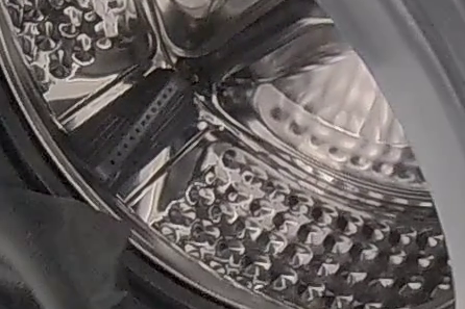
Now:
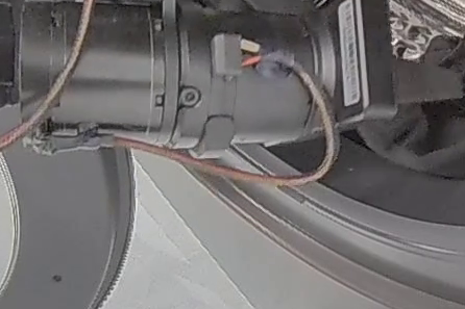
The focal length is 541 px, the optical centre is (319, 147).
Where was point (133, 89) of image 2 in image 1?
moved
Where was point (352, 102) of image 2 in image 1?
moved
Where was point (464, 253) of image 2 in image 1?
out of view
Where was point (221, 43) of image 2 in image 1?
moved
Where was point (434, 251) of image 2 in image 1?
out of view
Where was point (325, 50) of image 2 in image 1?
moved
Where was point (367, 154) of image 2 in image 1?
out of view
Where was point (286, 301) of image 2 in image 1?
out of view
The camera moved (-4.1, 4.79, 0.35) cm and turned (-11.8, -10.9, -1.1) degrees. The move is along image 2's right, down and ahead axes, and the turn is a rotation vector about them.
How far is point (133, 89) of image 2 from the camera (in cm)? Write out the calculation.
Same point in image 1: it moved, so can't triangulate
Estimated depth ~ 18.3 cm
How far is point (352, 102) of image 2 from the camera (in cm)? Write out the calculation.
Same point in image 1: it moved, so can't triangulate
Estimated depth ~ 21.1 cm
